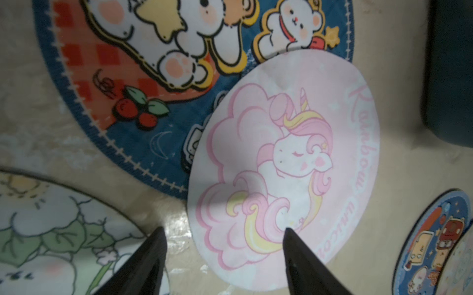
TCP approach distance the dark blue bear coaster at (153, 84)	1.0 inches.
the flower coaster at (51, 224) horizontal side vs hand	Left.
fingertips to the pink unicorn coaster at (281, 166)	2.2 inches.
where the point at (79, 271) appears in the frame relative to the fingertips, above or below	Below.
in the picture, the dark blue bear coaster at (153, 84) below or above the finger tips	Above.
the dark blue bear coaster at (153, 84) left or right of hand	Left.
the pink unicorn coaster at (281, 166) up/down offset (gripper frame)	0.8 inches up.
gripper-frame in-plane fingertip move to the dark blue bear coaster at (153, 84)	1.6 inches left / 3.0 inches up.
